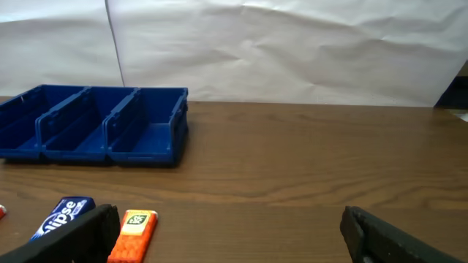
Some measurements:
Question: Suppose the blue pack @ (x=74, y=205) gets flicked horizontally so it crosses the whole picture before leaving. Does it go right or left?
1) left 2) right
Answer: 2) right

Question: Which side edge of the image, left or right, would the blue tray @ (x=67, y=123) reach if pushed sideways along the longest route out?
1) right 2) left
Answer: 1) right

Question: Swiping the blue pack toward the gripper: left or right, from the camera's view?
1) left 2) right
Answer: 2) right

